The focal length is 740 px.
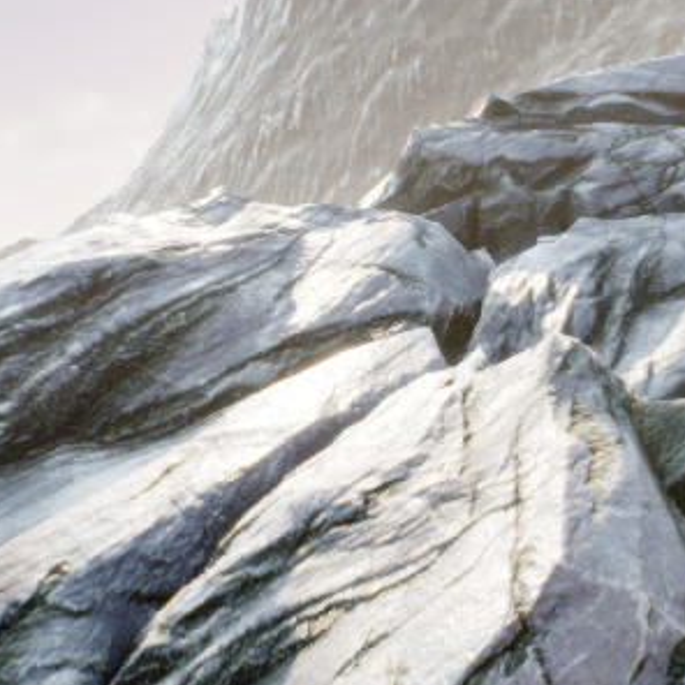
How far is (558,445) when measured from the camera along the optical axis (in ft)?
16.7

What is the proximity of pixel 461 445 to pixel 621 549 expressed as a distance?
1996 millimetres

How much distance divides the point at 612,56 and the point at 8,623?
241 feet

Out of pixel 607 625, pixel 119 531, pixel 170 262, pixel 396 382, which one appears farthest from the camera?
pixel 170 262

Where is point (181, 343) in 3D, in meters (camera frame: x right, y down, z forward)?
(-2.69, -0.11, 13.35)

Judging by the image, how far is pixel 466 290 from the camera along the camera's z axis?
44.9 ft

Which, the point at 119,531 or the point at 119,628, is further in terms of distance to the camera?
the point at 119,531

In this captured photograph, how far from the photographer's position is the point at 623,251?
13.4m

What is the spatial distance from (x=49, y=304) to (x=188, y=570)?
7.88m

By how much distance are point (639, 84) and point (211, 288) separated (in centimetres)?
1460

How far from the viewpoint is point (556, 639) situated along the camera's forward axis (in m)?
3.93

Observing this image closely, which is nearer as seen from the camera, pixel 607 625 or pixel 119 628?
pixel 607 625

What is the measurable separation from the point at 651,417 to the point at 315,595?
10.8 feet

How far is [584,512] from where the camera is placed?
4.50 meters

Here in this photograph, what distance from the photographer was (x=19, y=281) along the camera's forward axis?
48.8 ft

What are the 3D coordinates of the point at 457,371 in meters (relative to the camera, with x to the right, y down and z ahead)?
(1.16, 0.24, 7.41)

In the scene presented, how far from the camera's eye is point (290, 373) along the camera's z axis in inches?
467

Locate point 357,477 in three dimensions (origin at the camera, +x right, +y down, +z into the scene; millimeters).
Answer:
(158, 1034, 6341)

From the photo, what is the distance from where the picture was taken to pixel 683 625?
3931 millimetres

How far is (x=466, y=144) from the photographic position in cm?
2034

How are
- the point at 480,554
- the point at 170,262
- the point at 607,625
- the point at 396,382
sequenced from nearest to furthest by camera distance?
the point at 607,625, the point at 480,554, the point at 396,382, the point at 170,262

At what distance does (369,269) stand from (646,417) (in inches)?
299

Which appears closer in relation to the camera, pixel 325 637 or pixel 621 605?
pixel 621 605
